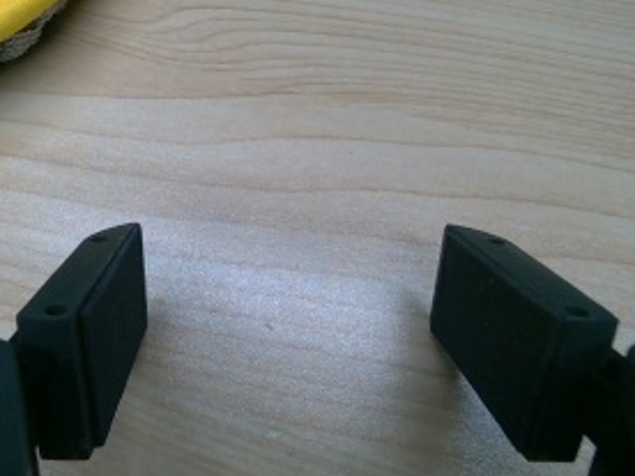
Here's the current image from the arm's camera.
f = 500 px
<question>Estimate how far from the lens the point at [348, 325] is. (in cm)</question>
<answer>It's about 11.0 centimetres away.</answer>
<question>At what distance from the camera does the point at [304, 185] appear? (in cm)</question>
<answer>Close to 12.6 centimetres.</answer>
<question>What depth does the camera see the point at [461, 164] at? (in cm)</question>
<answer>Estimated at 13.6 centimetres.</answer>
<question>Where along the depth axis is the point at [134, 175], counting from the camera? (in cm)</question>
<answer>It's about 12.1 centimetres away.</answer>
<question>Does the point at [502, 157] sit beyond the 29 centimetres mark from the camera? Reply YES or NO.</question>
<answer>NO.</answer>
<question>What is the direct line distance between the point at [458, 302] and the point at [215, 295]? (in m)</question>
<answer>About 0.051 metres, straight-line.</answer>
